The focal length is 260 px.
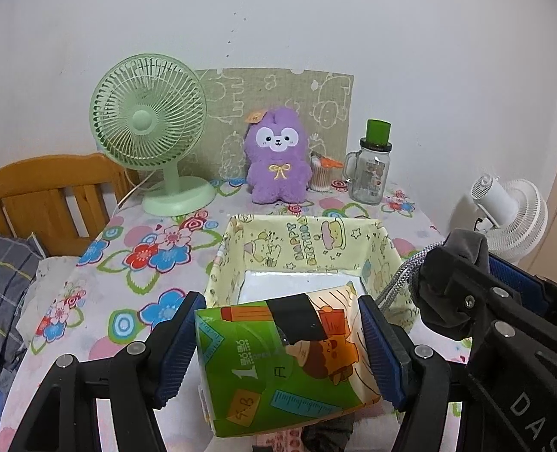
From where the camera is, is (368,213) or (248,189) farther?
(248,189)

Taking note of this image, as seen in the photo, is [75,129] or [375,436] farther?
[75,129]

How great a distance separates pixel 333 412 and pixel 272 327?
42 mm

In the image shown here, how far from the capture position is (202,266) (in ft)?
1.28

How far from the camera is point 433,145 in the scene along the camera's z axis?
653mm

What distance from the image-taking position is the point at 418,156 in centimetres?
67.2

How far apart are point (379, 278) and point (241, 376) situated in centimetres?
25.6

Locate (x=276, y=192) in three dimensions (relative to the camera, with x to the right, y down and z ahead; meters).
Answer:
(-0.004, -0.071, 0.552)

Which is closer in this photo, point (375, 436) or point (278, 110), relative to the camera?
point (375, 436)

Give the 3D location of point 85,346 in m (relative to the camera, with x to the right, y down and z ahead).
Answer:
(-0.249, 0.154, 0.246)

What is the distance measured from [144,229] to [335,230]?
1.194 feet

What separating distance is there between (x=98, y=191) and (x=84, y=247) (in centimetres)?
23.7

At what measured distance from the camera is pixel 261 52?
516mm

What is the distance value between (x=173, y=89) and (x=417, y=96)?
1.960 feet

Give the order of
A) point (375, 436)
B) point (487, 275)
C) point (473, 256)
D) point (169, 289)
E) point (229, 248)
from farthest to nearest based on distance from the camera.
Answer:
point (169, 289)
point (229, 248)
point (375, 436)
point (473, 256)
point (487, 275)

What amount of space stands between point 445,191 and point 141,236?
34.02 inches

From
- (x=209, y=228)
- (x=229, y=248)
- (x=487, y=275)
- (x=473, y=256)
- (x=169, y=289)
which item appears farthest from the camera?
(x=209, y=228)

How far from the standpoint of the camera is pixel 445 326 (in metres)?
0.11

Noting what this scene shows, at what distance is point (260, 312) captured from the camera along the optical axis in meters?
0.10

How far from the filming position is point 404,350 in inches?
2.90

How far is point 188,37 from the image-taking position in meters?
0.47

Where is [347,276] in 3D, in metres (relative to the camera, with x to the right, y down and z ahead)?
(0.098, 0.072, 0.363)

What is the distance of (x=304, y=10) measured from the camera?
1.509ft
